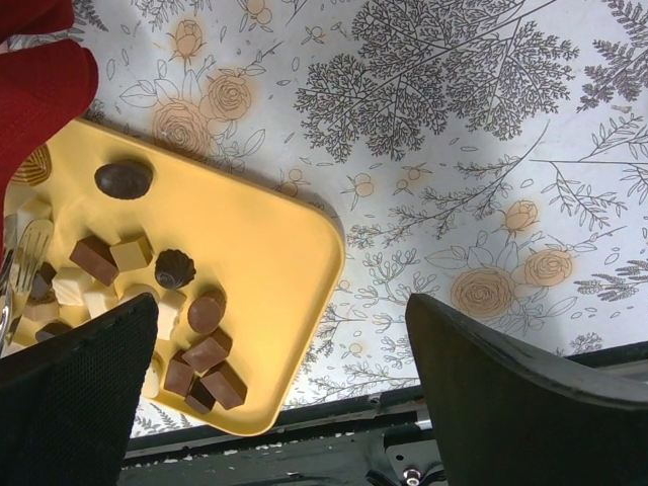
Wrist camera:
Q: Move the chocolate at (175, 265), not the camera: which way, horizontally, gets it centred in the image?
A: right
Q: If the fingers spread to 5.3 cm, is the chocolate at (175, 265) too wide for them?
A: no
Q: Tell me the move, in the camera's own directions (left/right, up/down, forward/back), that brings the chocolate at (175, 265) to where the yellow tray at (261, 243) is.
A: 6.1 cm to the right, 1.6 cm up and 1.0 cm back
